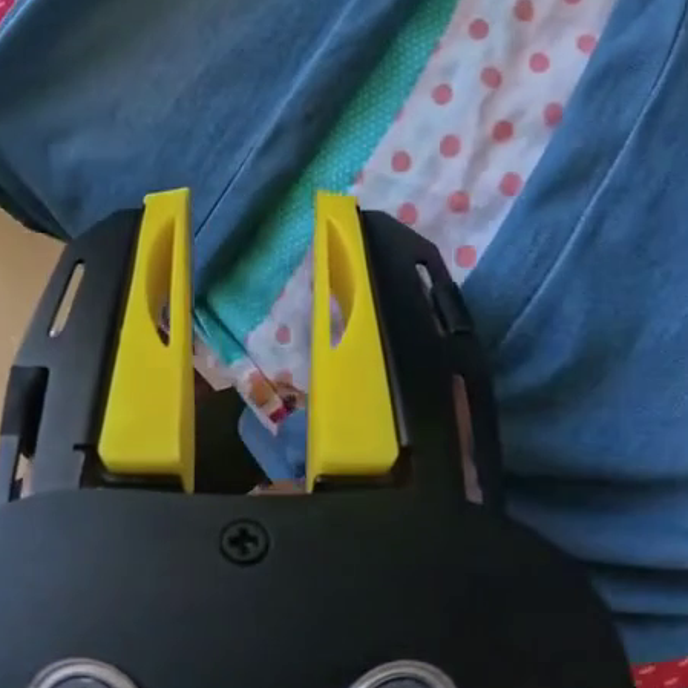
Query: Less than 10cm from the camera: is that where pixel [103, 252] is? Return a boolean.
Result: True
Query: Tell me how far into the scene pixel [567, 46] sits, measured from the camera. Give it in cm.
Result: I'd estimate 12.3cm.
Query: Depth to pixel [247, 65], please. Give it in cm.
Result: About 16.1cm.
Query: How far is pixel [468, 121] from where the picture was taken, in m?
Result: It's about 0.143m away.
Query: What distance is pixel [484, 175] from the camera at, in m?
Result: Its depth is about 0.147m.
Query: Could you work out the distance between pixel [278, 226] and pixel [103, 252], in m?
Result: 0.107m or so.
